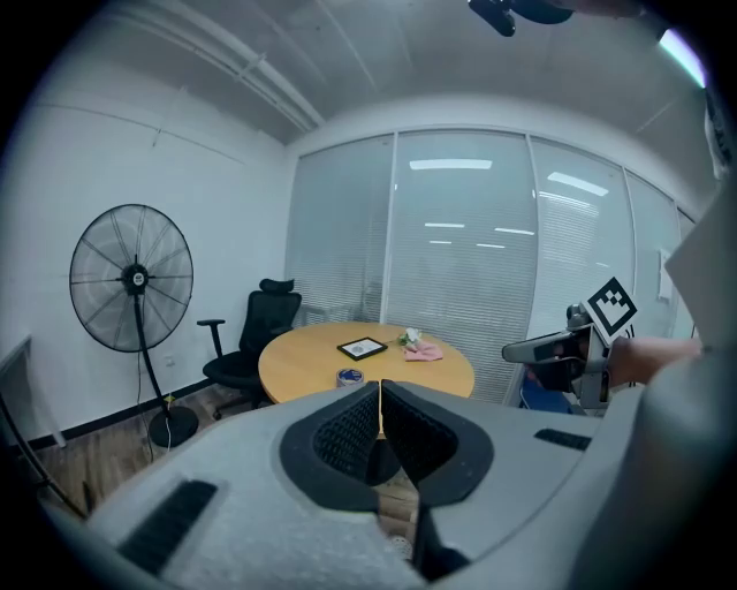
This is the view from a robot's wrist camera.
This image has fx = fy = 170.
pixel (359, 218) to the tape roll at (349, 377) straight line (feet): 4
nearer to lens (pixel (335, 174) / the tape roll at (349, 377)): tape roll at (349, 377)
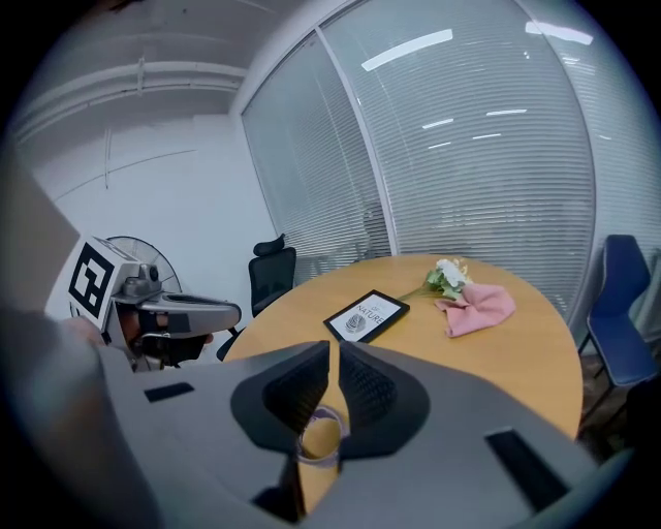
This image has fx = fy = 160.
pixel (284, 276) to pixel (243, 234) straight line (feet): 2
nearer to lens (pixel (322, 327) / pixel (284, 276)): pixel (322, 327)
